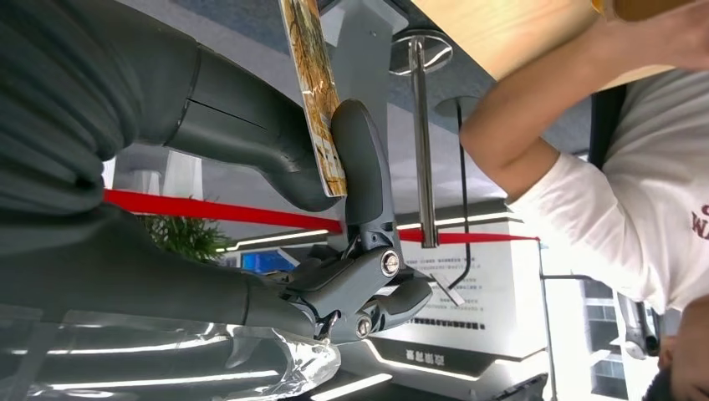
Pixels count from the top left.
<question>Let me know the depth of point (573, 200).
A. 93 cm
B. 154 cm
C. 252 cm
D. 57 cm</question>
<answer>D. 57 cm</answer>
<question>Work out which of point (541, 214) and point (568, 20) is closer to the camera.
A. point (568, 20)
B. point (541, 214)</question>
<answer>A. point (568, 20)</answer>
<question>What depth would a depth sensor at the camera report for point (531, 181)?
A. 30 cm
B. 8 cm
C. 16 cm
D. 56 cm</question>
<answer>D. 56 cm</answer>
